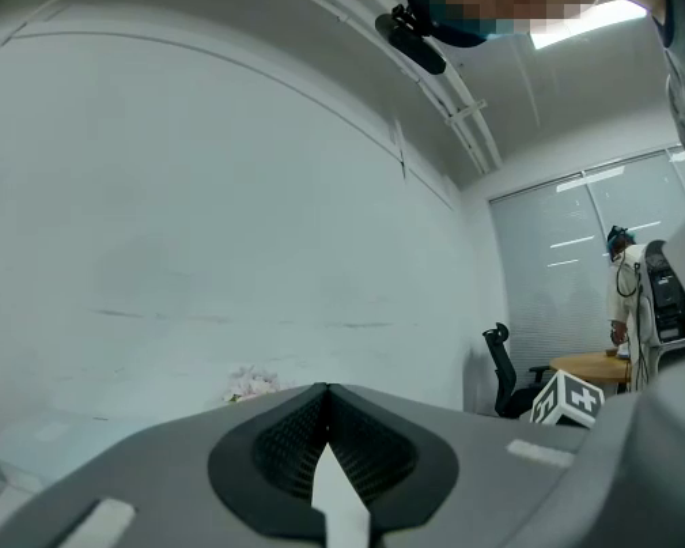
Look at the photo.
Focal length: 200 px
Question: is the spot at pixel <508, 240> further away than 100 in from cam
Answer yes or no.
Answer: No

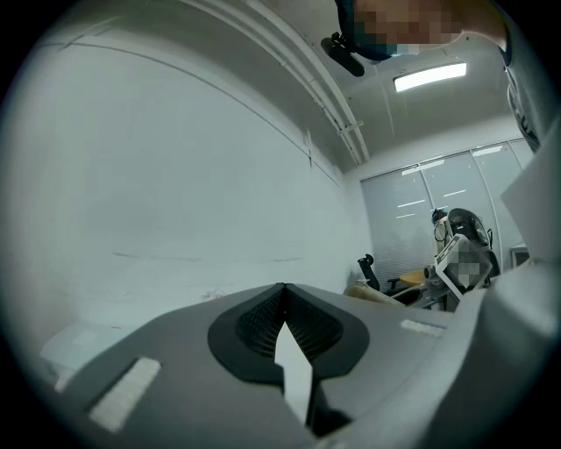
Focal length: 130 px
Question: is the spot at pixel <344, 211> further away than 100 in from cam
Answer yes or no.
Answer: No

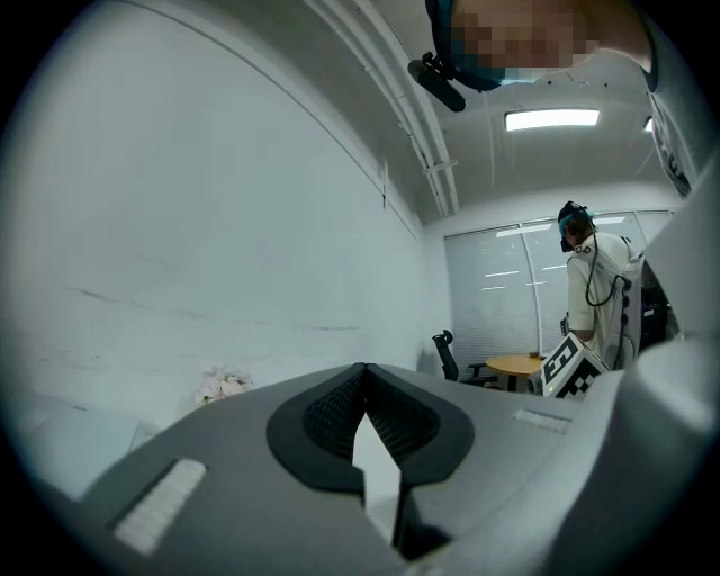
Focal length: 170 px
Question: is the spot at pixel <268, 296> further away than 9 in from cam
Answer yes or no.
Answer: Yes

